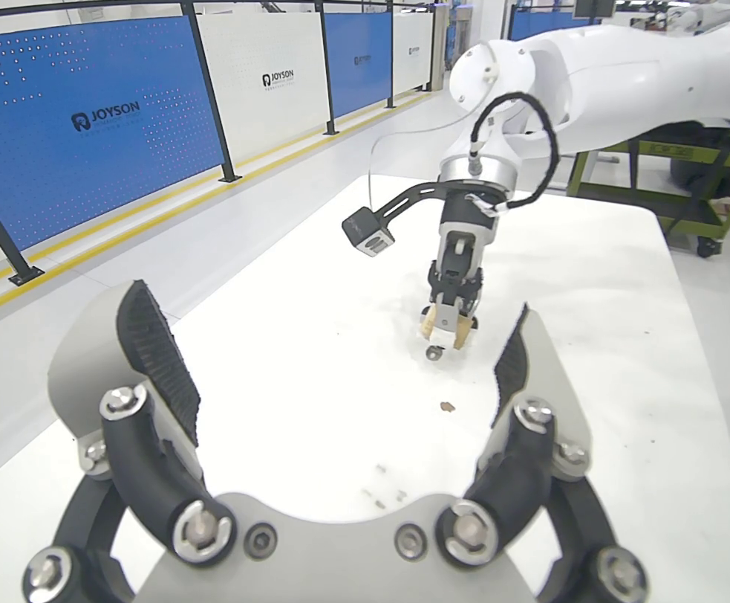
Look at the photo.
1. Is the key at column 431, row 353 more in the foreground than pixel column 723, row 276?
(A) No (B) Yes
B
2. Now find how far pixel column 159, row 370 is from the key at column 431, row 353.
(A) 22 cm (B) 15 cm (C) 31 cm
C
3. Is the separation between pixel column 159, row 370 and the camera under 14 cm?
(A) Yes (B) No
A
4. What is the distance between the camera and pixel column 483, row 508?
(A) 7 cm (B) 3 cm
A
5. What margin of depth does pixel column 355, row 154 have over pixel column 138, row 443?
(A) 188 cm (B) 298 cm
B
